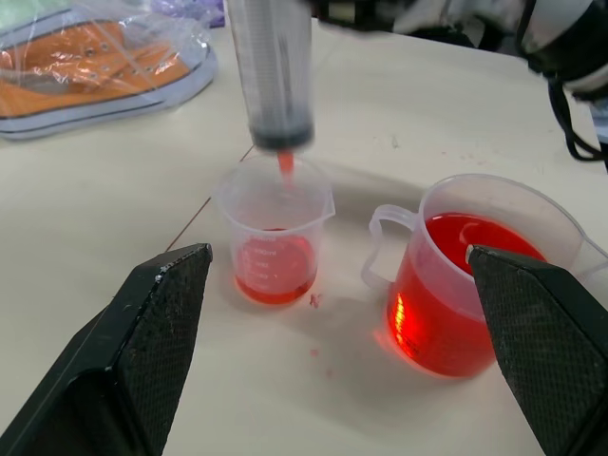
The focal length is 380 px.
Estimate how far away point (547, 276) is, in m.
0.074
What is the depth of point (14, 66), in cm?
38.7
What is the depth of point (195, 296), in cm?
8.9
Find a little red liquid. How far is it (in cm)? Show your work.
Pixel: (275, 266)
Edges: (237, 269), (315, 269)
Apparent size = 315 - 237 = 78 px
Real size ~ 5.9 cm
Depth = focal length * real size / apparent size = 380 * 5.9 / 78 = 28.7 cm
